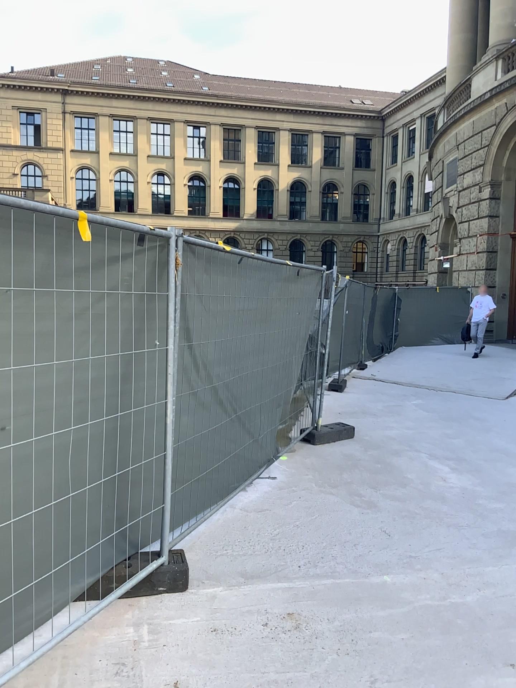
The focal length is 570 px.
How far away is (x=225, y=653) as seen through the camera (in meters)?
2.64

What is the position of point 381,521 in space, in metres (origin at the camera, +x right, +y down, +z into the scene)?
(0.92, 1.36, 4.22)

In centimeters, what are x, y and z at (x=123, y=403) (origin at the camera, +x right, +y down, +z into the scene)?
(-73, 37, 316)

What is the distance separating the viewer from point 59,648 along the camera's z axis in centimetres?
262

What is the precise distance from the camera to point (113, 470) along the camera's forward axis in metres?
3.26

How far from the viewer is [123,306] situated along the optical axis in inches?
116

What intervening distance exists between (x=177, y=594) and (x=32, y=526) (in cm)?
91

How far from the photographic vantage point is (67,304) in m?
2.47

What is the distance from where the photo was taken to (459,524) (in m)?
4.21

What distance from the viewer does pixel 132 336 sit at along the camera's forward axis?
305 centimetres

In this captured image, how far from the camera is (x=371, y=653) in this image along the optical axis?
2.69 metres

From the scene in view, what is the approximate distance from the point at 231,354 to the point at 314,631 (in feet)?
7.45

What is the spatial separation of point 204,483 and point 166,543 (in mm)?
793

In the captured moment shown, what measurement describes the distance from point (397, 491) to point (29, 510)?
319 cm

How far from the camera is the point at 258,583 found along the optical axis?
129 inches

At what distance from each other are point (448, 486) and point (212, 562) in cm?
242

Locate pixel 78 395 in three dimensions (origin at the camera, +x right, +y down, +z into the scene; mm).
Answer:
(-833, 273, 2674)

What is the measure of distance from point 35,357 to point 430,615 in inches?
94.0
